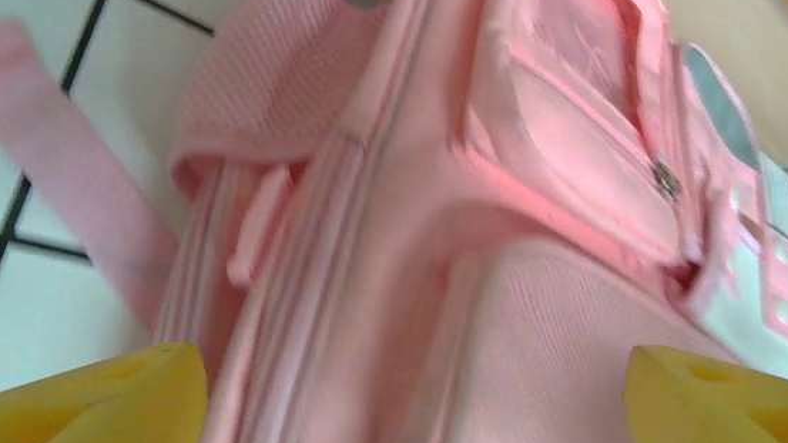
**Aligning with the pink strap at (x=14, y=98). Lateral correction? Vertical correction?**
left 12.9 centimeters, up 1.2 centimeters

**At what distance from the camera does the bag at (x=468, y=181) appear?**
16.8 centimeters

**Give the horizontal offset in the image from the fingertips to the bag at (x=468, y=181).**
right 1.7 centimeters

